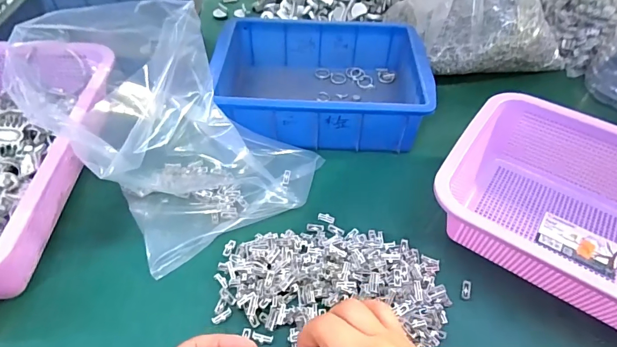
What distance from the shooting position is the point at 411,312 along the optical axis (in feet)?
1.043

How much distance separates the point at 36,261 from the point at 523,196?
0.476 metres

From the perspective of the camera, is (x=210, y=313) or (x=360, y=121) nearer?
(x=210, y=313)

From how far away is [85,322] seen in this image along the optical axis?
1.052 feet

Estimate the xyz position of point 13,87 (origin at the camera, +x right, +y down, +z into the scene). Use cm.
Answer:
(-31.9, -9.3, 42.4)

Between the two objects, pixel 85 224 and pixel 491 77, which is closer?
pixel 85 224

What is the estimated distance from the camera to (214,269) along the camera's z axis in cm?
34.8

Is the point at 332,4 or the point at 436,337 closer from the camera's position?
the point at 436,337

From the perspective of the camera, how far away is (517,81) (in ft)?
1.812

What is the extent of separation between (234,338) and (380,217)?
0.633ft

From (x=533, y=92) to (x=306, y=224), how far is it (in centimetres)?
38.7

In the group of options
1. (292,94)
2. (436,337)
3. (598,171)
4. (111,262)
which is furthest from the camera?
(292,94)

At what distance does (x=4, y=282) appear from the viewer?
0.951ft

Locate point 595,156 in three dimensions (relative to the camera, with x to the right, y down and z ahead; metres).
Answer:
(0.292, -0.017, 0.399)

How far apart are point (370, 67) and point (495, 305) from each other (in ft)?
1.118

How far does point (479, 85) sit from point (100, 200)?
0.491 meters

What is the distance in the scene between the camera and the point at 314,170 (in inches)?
16.79

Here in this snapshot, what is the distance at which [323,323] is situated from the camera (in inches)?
10.25

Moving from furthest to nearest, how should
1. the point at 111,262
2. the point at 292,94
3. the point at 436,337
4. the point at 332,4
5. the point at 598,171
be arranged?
the point at 332,4
the point at 292,94
the point at 598,171
the point at 111,262
the point at 436,337

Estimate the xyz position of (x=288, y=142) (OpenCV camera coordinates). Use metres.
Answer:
(-0.023, -0.035, 0.438)

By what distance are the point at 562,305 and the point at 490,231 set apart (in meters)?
0.096

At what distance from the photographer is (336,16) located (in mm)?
610

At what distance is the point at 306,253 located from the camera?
0.345 m
